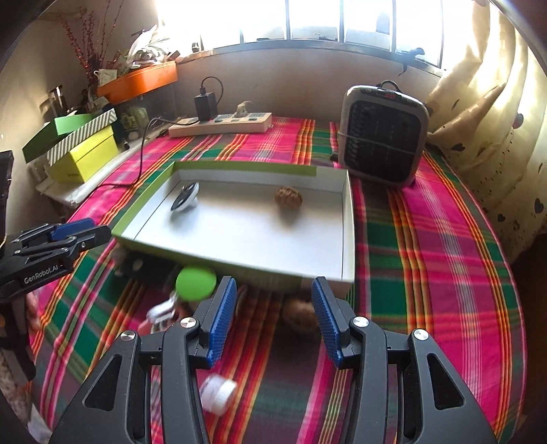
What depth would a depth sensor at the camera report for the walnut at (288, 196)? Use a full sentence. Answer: The walnut at (288, 196) lies at roughly 217 mm from the camera.
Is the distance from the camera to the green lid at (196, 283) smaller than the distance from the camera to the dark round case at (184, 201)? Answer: Yes
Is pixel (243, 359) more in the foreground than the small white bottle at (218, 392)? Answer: No
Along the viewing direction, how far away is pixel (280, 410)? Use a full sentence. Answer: From the viewpoint of this photo, pixel (280, 410) is 104 mm away.
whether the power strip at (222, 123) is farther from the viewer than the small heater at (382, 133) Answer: Yes
